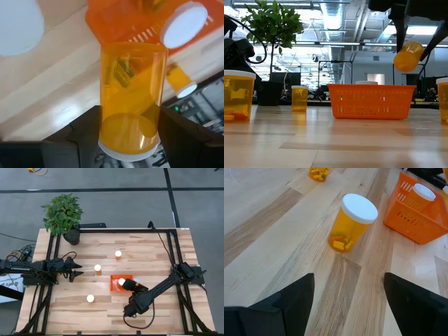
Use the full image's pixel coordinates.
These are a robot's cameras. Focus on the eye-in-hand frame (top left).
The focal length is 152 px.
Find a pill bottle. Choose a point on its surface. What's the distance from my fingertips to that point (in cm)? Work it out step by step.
Where the fingertips would meet: pixel (128, 110), depth: about 10.9 cm
Pill bottle: pixel (133, 97), depth: about 8.2 cm
Forward = object depth - fingertip depth = 8.2 - 10.9 = -2.7 cm
Right of the fingertips: about 0.0 cm
Down from the fingertips: about -1.1 cm
Total distance = sqrt(forward^2 + right^2 + down^2) = sqrt((-2.7)^2 + 0.0^2 + (-1.1)^2) = 2.9 cm
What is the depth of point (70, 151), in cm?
5.1
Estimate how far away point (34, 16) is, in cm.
8.4
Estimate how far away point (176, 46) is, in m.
0.156
